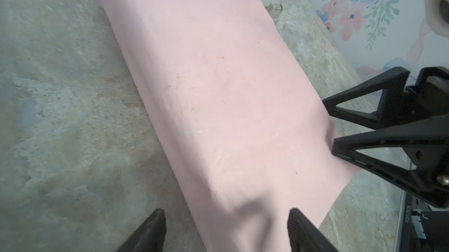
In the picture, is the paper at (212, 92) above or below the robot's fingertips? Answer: In the picture, the paper at (212, 92) is above the robot's fingertips.
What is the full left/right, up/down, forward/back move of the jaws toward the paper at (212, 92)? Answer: About 0.009 m left, 0.050 m up and 0.047 m forward.
